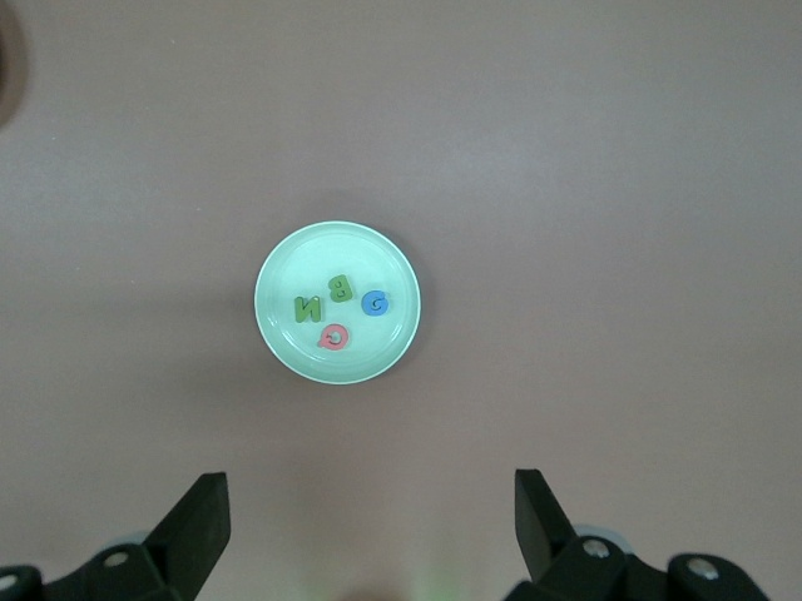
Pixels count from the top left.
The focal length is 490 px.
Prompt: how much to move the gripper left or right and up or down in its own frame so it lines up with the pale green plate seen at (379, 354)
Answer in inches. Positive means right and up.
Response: [-0.6, -2.2]

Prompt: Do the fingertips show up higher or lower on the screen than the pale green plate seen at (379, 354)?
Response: lower

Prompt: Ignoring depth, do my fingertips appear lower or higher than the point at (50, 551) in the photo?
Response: higher

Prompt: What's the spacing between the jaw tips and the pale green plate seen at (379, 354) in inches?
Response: 17.4

